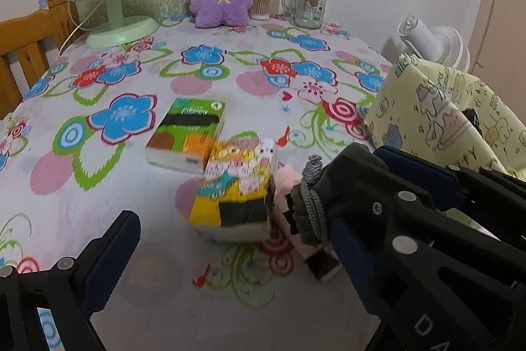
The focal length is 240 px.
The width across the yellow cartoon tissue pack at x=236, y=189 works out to 4.9cm.
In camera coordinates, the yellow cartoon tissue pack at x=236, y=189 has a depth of 15.8cm.
